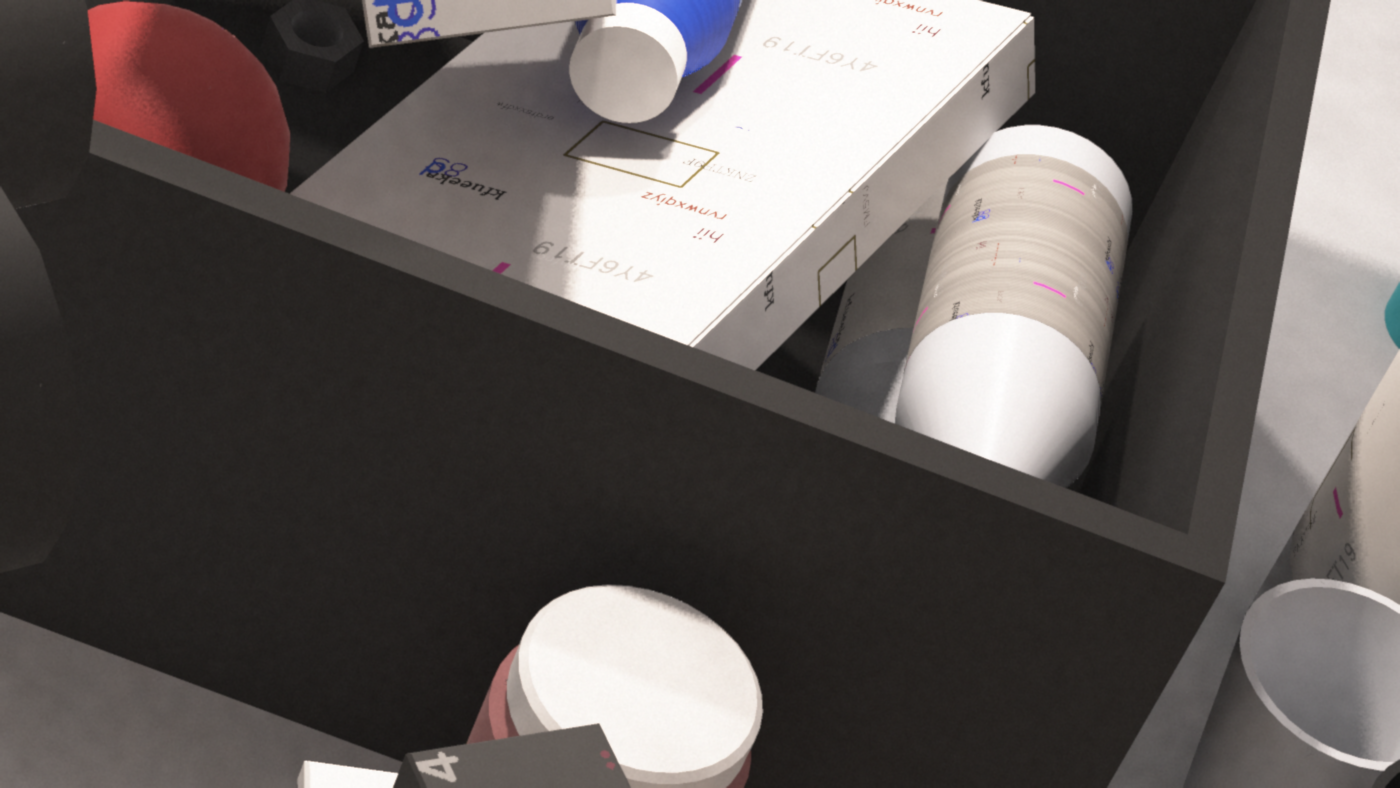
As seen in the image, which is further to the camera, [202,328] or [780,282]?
[780,282]

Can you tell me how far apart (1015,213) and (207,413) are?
0.799 feet

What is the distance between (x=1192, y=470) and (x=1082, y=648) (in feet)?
0.179

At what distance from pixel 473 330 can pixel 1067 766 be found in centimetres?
19.6

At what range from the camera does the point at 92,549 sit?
3.917 ft

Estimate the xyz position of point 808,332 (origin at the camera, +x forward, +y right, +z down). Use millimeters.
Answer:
(1383, 33, -19)

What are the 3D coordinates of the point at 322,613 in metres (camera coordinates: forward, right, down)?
(1.192, -0.099, 0.058)

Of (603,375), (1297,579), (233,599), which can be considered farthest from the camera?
(1297,579)

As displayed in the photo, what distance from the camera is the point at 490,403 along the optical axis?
1.128 metres

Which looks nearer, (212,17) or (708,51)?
(708,51)

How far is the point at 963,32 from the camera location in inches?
50.88

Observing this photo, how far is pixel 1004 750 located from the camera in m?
1.172

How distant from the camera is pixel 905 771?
3.886 ft

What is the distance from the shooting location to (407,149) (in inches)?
49.51

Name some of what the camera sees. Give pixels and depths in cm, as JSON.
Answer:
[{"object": "book", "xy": [702, 175], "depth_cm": 123.7}]

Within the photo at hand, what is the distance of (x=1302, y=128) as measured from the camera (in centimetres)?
124.8

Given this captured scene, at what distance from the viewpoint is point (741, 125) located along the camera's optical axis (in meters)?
1.258

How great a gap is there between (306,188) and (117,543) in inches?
4.66
